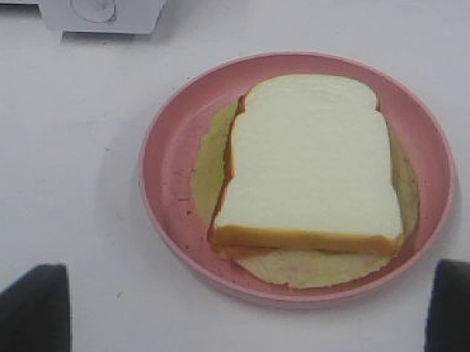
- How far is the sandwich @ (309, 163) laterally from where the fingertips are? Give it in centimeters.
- 4.3 cm right
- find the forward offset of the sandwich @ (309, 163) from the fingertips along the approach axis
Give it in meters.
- 0.265 m
